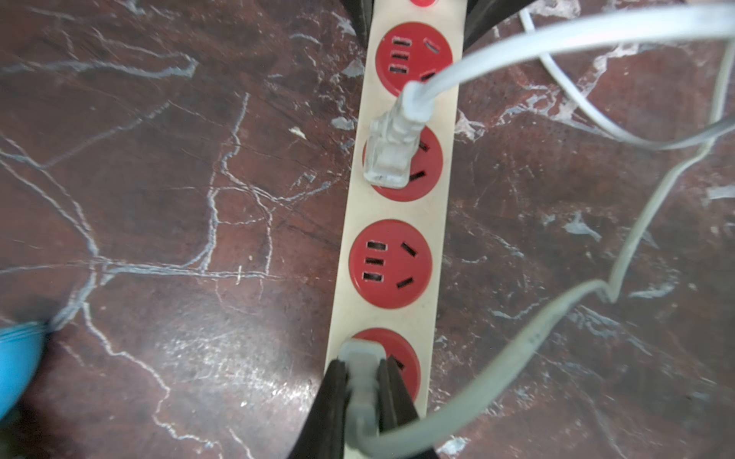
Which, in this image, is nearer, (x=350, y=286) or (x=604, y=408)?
(x=350, y=286)

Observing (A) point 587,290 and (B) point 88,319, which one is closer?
(B) point 88,319

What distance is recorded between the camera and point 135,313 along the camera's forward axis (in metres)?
0.13

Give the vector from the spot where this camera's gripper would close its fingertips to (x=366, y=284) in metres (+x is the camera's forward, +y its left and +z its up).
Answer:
(0.017, -0.002, 0.027)

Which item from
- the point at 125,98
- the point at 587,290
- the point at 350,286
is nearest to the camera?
the point at 350,286

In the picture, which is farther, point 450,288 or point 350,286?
point 450,288

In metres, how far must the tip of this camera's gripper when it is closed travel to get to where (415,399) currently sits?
0.03

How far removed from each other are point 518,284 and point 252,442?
0.17 m

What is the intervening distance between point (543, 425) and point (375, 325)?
127 mm

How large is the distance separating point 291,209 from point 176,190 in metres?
0.06

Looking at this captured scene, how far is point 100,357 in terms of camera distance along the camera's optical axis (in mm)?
127

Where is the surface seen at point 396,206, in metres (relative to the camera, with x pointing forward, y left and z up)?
(0.115, -0.016, 0.008)

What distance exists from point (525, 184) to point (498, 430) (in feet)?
0.44

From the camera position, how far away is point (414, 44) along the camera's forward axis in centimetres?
12.3

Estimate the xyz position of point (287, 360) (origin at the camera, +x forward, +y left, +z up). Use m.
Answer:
(0.137, 0.039, -0.067)

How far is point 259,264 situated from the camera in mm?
139

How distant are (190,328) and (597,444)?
0.785ft

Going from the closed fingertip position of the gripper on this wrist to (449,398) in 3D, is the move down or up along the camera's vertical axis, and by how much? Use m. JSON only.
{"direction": "down", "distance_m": 0.040}

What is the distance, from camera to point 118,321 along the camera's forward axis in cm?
12.9

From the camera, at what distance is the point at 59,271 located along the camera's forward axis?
128 millimetres

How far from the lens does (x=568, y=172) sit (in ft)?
0.53

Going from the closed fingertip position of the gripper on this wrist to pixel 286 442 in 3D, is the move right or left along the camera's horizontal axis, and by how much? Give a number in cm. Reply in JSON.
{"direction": "left", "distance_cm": 4.0}

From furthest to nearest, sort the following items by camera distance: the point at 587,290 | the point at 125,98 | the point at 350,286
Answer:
1. the point at 587,290
2. the point at 125,98
3. the point at 350,286

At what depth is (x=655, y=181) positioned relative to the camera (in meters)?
0.17

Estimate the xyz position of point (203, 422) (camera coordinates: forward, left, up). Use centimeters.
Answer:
(13.0, 8.0, -9.3)

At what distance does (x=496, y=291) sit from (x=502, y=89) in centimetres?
11.7

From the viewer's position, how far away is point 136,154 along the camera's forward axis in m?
0.14
